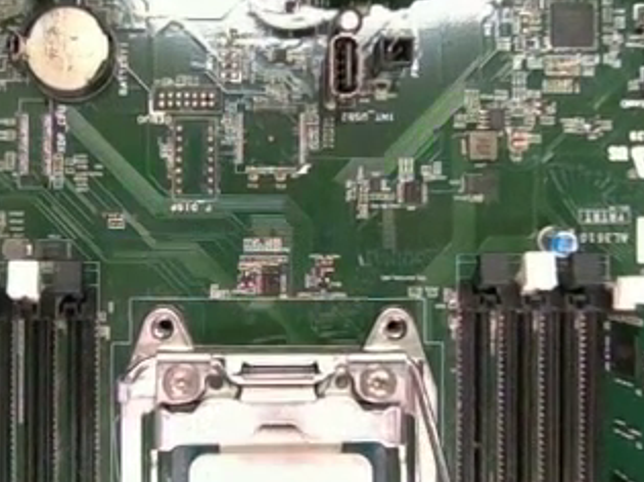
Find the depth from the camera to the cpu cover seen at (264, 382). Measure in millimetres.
Approximately 189 millimetres.
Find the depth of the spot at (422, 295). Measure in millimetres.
Approximately 199 millimetres.
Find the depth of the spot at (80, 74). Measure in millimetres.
Approximately 185 millimetres.
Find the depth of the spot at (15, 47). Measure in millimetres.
Approximately 186 millimetres.
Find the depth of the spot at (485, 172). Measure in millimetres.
Approximately 201 millimetres.
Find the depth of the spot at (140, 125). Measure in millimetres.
Approximately 193 millimetres.
